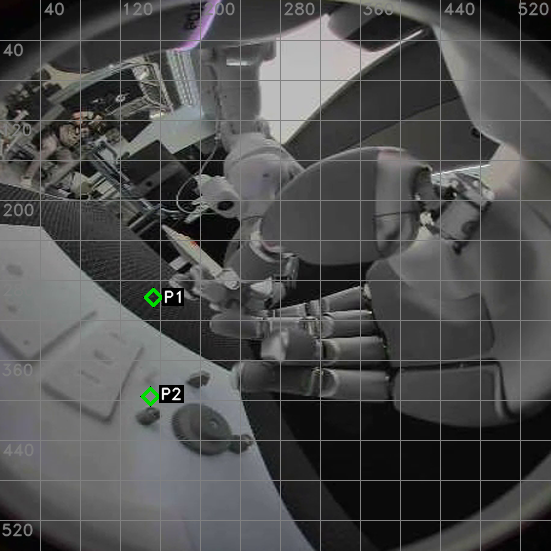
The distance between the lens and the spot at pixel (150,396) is 5 in.
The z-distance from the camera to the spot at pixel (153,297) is 12 in.
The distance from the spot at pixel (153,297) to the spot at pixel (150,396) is 9 in.
